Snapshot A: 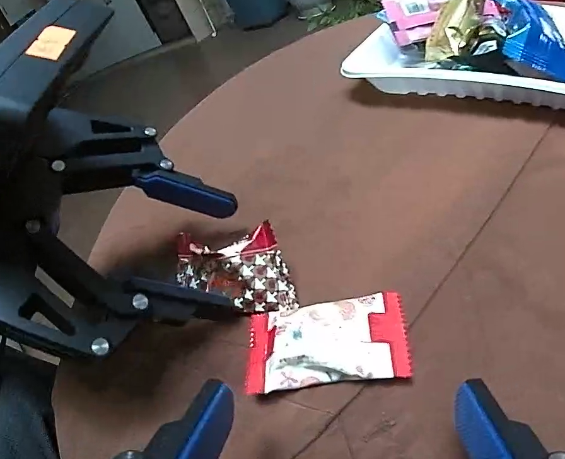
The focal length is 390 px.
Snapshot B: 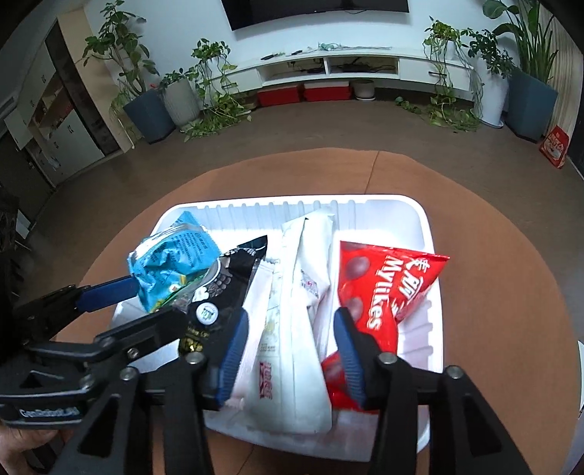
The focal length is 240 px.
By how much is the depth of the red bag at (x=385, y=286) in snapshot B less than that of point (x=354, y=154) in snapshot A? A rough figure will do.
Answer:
11 centimeters.
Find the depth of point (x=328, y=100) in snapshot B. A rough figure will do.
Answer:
152 centimeters.
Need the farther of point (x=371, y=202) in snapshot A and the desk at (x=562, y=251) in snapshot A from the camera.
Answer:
Point (x=371, y=202) in snapshot A.
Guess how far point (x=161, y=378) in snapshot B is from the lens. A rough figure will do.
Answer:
6 centimeters.
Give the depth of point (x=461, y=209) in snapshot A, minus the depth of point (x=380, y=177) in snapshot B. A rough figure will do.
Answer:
-7 centimeters.
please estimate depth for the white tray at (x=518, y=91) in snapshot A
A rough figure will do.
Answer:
20 centimeters.
